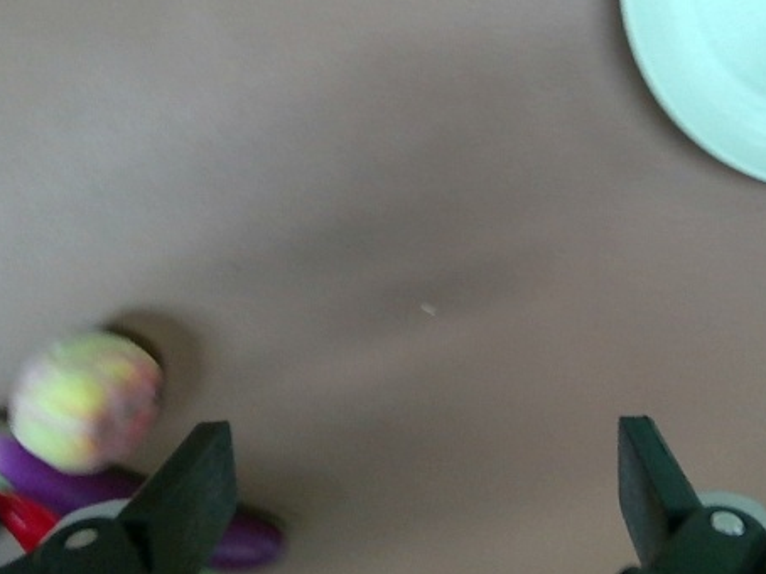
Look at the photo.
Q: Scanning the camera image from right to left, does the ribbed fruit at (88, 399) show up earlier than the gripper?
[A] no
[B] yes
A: A
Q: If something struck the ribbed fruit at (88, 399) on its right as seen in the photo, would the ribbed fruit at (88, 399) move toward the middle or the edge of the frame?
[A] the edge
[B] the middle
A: A
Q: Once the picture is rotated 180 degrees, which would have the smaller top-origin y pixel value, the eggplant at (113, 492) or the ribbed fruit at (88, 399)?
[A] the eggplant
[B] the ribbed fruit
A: A
